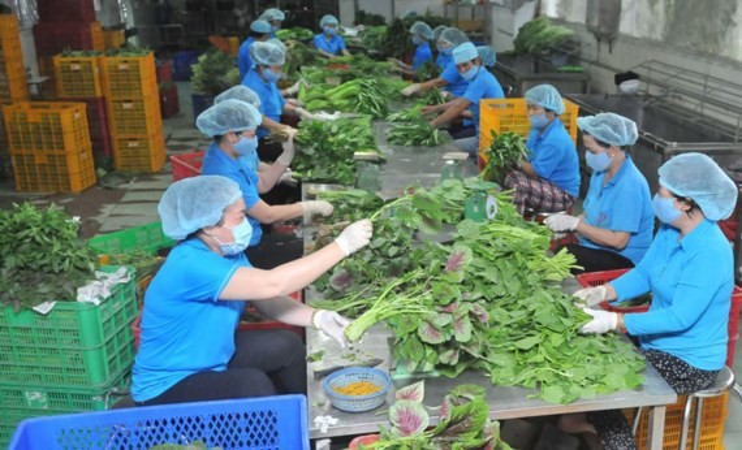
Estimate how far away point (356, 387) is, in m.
2.564
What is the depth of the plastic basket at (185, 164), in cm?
560.5
